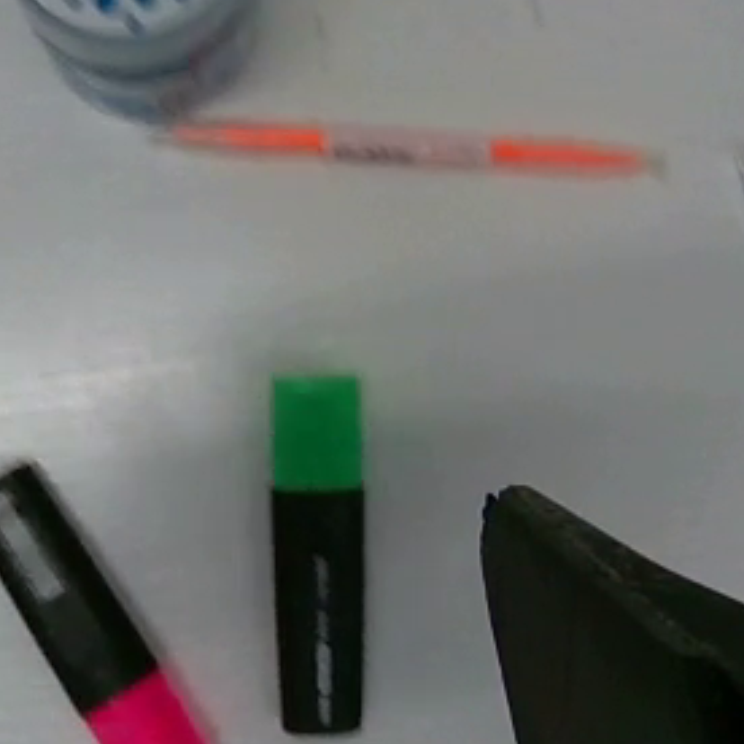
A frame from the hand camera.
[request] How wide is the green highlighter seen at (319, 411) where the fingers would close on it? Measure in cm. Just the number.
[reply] 2.5
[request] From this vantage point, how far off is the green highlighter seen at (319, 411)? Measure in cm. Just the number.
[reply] 30.2
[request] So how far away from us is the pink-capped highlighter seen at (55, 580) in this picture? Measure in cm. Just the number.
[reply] 30.3
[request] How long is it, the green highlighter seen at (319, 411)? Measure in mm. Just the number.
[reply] 103
